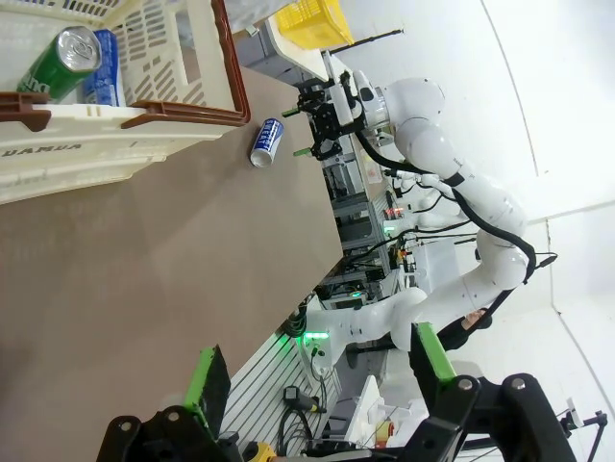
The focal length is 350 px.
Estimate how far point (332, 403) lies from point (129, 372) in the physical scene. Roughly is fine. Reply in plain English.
Straight-line distance, point (129, 372) to point (332, 403): 1.01 meters.
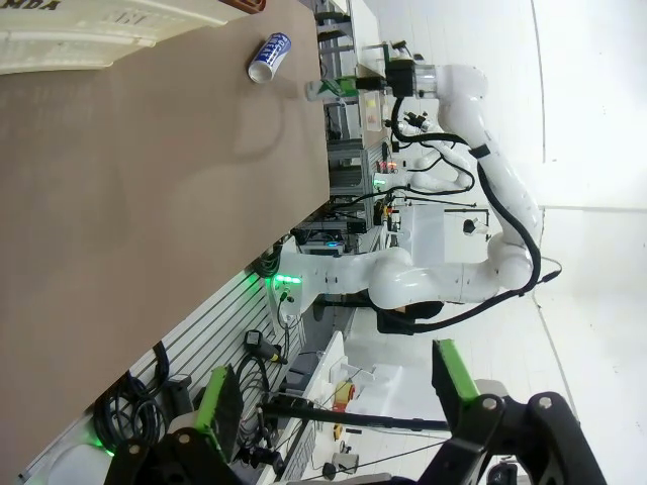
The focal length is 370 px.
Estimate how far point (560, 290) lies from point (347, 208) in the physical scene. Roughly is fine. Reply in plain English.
Straight-line distance, point (347, 208) to point (560, 290): 2.98 meters.
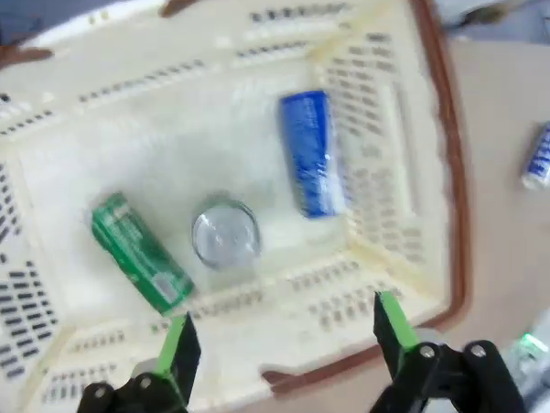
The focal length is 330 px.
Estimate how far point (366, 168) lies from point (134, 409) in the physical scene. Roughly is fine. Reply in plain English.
Straight-line distance, point (134, 409) to point (366, 168): 0.28 meters.
